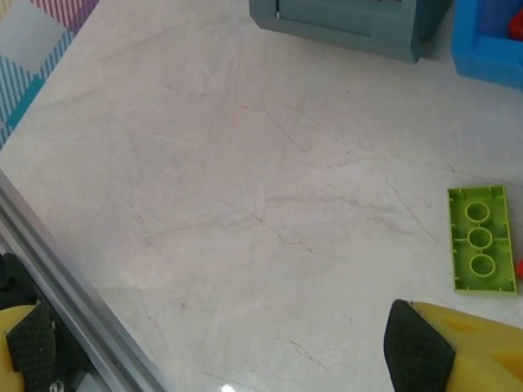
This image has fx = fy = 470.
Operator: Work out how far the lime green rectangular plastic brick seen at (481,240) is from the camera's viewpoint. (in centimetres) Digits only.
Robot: 27.6
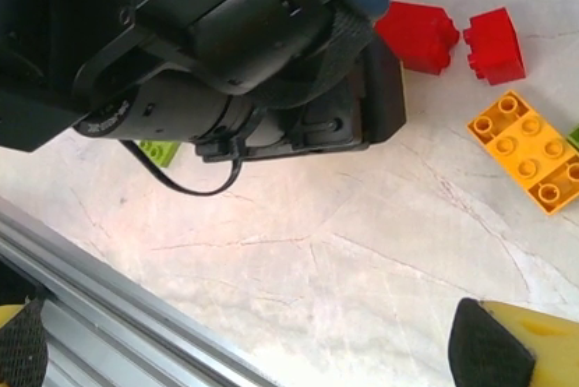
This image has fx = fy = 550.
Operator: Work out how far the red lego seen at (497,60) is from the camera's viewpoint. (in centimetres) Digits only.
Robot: 29.2
